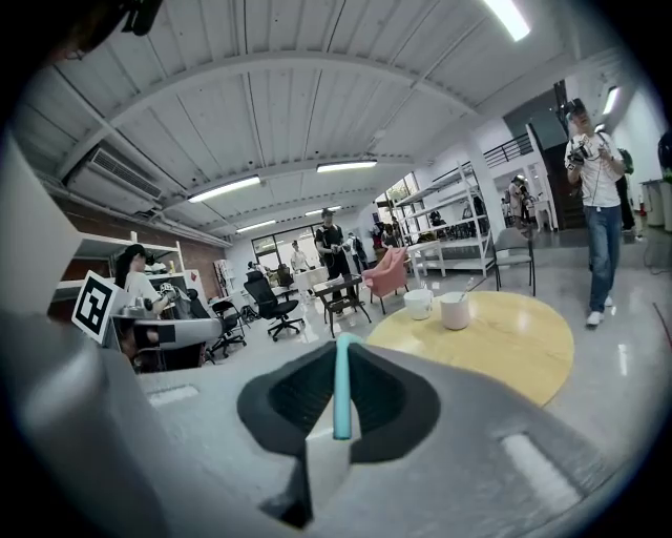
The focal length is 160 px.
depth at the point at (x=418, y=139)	272.4cm
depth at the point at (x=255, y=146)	195.0cm
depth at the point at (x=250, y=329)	318.0cm
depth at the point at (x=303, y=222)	554.7cm
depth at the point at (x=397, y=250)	258.6cm
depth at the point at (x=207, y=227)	402.9cm
